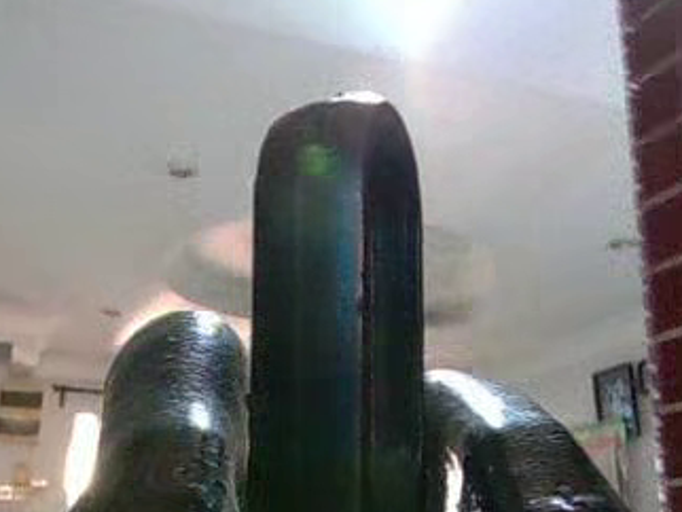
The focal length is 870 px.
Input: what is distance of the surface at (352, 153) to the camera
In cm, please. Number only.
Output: 8.1
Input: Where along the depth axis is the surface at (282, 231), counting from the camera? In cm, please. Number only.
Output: 8.0
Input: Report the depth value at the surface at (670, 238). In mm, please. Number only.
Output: 655
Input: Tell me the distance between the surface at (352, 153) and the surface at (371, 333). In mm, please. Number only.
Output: 17
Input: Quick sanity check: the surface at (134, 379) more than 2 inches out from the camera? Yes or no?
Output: Yes
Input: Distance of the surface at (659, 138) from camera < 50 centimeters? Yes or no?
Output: No
